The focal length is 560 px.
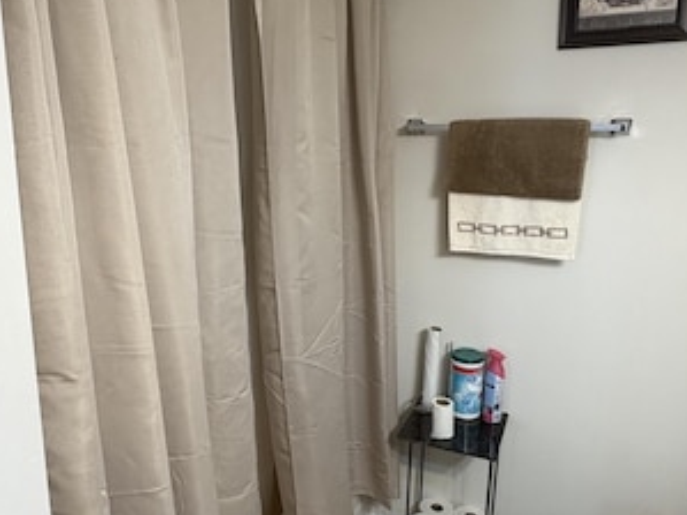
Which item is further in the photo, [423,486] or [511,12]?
[423,486]

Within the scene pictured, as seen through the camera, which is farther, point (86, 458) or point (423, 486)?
point (423, 486)

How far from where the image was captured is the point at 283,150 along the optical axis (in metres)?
1.32

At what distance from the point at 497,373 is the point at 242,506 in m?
0.91

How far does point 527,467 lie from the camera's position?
73.6 inches

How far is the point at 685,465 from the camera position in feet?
5.51

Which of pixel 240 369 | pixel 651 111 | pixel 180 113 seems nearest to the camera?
pixel 180 113

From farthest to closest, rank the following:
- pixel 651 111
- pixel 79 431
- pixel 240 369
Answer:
pixel 651 111
pixel 240 369
pixel 79 431

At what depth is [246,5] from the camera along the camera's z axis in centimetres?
140

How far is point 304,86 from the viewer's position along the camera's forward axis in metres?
1.34

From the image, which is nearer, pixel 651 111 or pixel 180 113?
pixel 180 113

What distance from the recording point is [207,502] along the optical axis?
3.32ft

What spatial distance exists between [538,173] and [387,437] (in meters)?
0.97

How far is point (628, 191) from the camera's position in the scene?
160 cm

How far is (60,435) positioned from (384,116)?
130 centimetres

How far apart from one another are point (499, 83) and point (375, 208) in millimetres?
516

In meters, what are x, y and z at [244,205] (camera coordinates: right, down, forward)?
(-0.27, -0.14, 1.50)

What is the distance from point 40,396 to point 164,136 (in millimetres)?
424

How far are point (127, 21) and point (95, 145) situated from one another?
207 mm

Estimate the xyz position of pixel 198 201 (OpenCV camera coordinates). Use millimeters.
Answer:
(-292, -113, 1091)

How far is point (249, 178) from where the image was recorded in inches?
57.5

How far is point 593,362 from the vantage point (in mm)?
1724

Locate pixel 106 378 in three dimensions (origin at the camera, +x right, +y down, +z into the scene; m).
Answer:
(-0.36, 0.18, 0.84)
